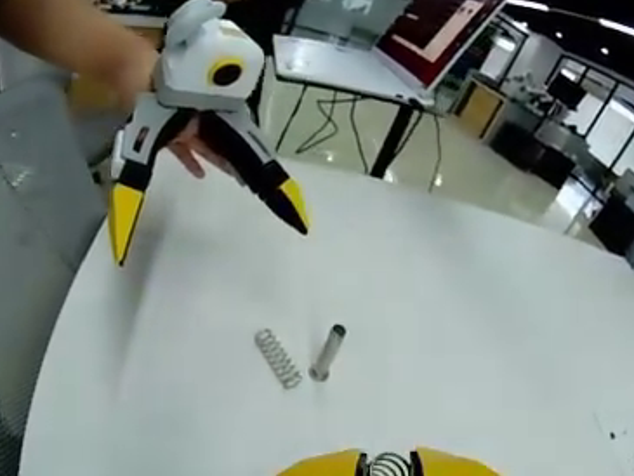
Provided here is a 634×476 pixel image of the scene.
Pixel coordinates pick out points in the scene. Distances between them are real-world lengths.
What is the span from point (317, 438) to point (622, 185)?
496.3cm

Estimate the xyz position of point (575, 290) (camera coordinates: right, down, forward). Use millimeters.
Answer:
(463, 81, 540)

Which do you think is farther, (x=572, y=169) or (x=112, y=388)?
(x=572, y=169)

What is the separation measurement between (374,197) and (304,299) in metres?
0.27

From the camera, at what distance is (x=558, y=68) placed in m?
4.37

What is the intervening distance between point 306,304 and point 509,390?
0.23m

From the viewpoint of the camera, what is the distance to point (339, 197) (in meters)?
0.54

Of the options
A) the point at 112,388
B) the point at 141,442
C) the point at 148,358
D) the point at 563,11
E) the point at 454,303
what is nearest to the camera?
the point at 141,442

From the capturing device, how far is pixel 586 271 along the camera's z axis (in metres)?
0.63

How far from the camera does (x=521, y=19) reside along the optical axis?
14.945 ft

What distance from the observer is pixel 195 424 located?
222 mm

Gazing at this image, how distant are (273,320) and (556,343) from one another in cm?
37.2

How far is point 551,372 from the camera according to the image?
1.153 ft

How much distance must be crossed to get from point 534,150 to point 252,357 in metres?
4.93

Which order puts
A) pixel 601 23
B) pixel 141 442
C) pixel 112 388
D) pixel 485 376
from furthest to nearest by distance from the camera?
pixel 601 23 > pixel 485 376 > pixel 112 388 > pixel 141 442

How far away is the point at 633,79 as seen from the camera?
3.51 metres

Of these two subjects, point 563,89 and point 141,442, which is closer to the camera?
point 141,442

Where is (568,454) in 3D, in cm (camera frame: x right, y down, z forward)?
(24.9, 21.2, 25.7)

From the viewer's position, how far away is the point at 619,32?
128.10 inches

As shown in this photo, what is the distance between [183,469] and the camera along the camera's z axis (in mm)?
192

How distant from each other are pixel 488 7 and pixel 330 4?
15.648ft

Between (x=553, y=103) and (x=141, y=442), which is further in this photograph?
(x=553, y=103)

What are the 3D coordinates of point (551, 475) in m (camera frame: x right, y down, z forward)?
(0.213, 0.215, 0.235)
